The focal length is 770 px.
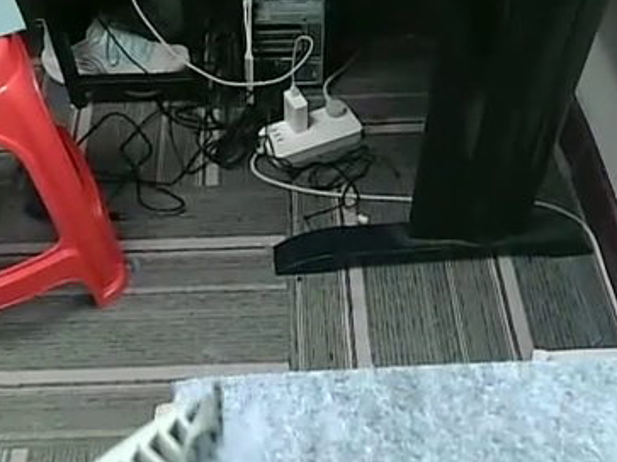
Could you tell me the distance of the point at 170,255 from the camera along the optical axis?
3.696 feet

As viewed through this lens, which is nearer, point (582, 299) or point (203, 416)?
point (203, 416)

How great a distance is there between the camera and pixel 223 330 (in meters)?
1.07

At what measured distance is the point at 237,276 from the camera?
43.84 inches

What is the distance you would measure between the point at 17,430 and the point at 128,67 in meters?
0.58

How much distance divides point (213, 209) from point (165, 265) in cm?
12.5

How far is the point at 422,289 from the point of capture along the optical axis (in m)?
1.12

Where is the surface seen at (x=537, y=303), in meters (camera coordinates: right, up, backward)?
(0.331, -0.105, -1.123)

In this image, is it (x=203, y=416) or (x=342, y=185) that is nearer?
(x=203, y=416)

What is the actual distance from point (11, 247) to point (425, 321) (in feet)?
2.00

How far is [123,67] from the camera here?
1.25m

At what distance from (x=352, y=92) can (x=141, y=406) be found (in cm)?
61.9

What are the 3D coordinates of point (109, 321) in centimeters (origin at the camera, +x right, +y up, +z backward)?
(-27.7, -12.6, -106.6)

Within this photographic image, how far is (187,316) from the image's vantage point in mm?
1077

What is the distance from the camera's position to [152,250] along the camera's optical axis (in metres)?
1.13

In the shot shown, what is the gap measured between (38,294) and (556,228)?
30.05 inches

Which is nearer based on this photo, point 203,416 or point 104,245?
point 203,416

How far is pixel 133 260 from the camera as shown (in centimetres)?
111.9

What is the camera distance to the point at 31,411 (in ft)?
3.31

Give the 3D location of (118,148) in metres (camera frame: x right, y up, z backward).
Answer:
(-0.305, 0.132, -1.242)

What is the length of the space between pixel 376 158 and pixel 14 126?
1.946 ft
